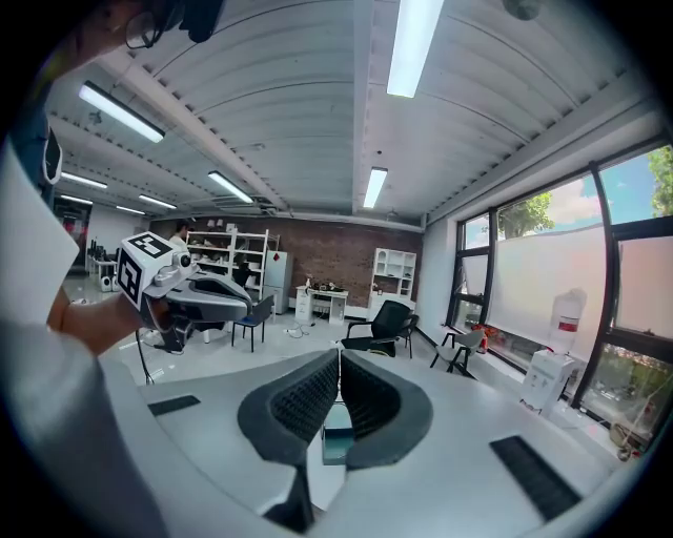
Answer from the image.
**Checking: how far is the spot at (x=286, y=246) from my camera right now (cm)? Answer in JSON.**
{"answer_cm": 466.9}

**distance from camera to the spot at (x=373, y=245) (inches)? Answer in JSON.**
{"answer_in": 177.1}

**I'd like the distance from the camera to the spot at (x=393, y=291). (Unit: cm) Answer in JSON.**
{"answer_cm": 440.1}

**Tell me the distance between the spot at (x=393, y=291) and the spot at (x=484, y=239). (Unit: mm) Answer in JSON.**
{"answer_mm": 2630}

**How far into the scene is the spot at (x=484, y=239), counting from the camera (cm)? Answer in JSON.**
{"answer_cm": 237.0}

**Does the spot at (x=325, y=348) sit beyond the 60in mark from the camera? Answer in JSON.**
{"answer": true}

